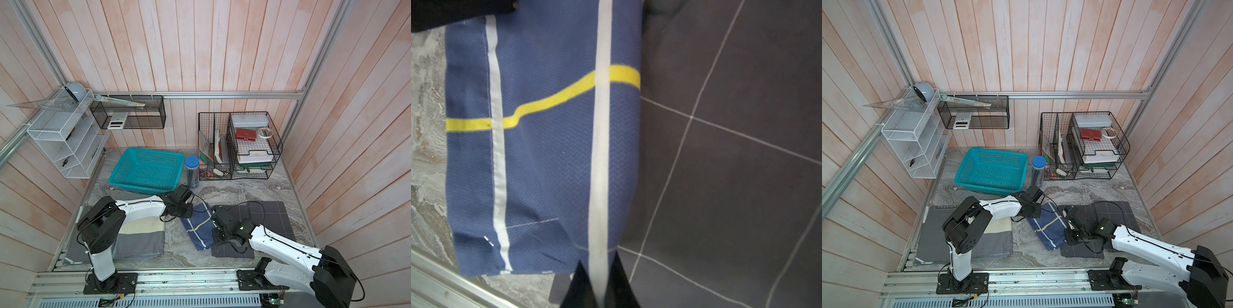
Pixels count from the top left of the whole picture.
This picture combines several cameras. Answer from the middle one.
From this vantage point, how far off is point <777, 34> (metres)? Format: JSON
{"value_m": 0.099}
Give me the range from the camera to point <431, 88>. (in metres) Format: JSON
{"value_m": 0.153}
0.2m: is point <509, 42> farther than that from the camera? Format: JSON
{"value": false}
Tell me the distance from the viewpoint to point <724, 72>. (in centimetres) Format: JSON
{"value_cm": 10.3}
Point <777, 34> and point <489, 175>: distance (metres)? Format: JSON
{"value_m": 0.214}
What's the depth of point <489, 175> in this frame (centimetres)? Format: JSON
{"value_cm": 14.0}
